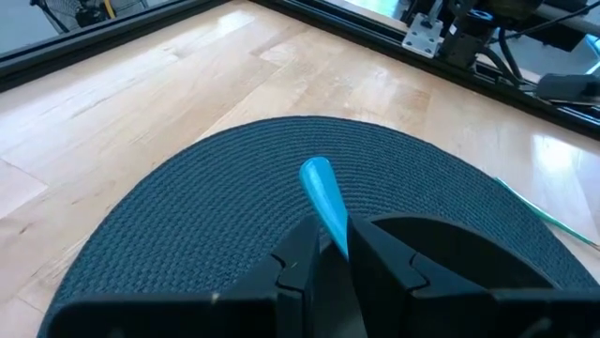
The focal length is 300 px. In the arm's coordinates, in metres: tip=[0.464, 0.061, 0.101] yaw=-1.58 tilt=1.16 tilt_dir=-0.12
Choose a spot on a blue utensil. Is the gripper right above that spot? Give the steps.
Blue utensil: at (317, 175)
Going straight down, the gripper lands at: (280, 322)
Error right in the picture ≈ -0.004 m
Error up in the picture ≈ 0.025 m
Picture right, in the arm's axes = (cos(yaw), sin(yaw)) = (cos(-1.58), sin(-1.58)) = (-0.009, -1.000)
Picture up, in the arm's axes = (-sin(yaw), cos(yaw)) = (1.000, -0.009)
Move = error right × picture right + error up × picture up = -0.004 × (-0.009, -1.000) + 0.025 × (1.000, -0.009) = (0.025, 0.004) m
New position = tip + move = (0.464, 0.061) + (0.025, 0.004) = (0.489, 0.065) m
Length of the move = √(0.025² + 0.004²) = 0.025 m
Lined up (within 0.02 m)? 0.025 ≥ 0.02, so no
